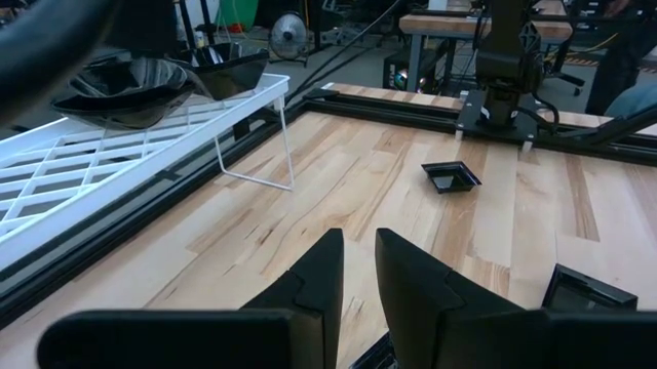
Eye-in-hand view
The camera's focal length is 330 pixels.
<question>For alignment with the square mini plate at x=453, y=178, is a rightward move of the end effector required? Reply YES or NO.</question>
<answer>YES</answer>
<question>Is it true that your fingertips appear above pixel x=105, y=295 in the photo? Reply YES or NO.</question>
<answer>YES.</answer>
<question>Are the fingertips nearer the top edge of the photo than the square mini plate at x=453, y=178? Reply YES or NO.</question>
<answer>NO.</answer>
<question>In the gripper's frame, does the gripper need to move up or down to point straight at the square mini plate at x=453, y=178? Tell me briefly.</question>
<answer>Go down.</answer>
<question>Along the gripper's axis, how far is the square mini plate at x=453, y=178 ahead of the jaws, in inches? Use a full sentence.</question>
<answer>For the fingertips to be even with the square mini plate at x=453, y=178, the arm must advance 13.3 inches.</answer>
